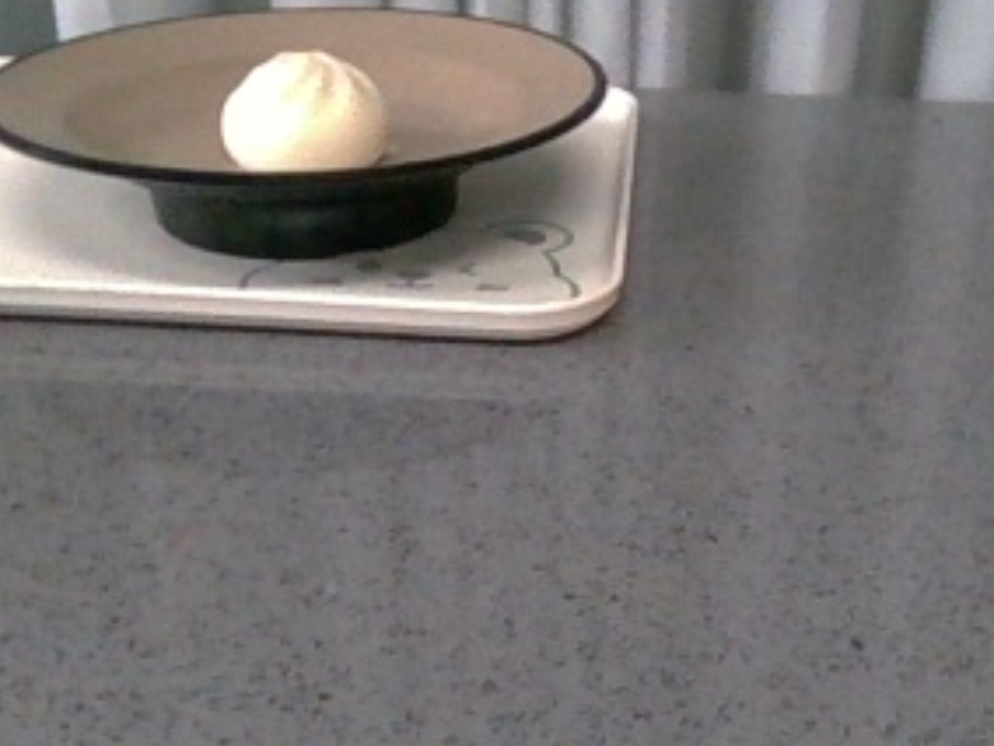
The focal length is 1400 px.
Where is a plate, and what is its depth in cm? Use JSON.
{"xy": [120, 103], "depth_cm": 54.0}
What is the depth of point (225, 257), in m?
0.494
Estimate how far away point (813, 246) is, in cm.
52.3
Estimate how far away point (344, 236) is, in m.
0.495
